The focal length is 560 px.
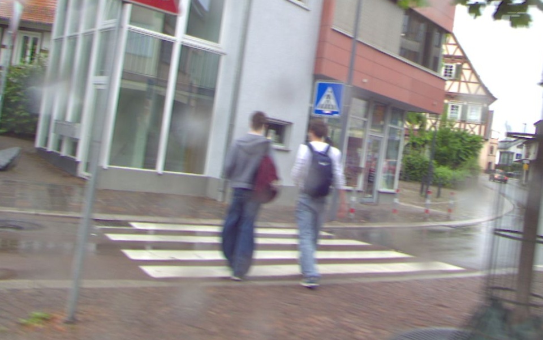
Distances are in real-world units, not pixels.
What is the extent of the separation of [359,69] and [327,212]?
10.1m

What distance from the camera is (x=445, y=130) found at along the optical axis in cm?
3834

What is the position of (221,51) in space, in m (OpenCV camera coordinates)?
(-1.20, -2.78, 13.60)

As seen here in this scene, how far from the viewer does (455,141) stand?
38475 millimetres

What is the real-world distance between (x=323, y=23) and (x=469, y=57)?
3012 centimetres

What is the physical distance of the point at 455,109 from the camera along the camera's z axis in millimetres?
46574

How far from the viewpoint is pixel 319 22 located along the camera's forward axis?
1450 centimetres

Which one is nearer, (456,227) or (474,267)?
(474,267)

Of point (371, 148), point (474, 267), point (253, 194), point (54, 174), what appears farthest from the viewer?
point (371, 148)

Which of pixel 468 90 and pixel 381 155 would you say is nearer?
pixel 381 155

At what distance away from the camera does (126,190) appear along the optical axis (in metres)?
12.6

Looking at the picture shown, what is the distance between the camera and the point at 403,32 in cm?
1735

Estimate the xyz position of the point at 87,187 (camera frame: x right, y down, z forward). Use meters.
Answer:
(-3.84, 0.33, 12.18)

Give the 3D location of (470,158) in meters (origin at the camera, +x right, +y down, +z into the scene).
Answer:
(13.79, -0.73, 37.48)

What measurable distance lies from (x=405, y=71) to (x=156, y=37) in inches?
327

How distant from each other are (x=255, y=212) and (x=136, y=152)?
27.8 feet

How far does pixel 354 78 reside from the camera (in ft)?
50.5

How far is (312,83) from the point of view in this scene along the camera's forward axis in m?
14.7

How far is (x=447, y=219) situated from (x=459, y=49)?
27.6 metres

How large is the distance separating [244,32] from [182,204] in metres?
4.11

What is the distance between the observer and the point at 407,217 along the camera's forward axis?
1569 cm

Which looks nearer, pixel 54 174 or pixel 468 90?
pixel 54 174

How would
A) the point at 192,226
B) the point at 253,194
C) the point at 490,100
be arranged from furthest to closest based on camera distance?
the point at 490,100, the point at 192,226, the point at 253,194
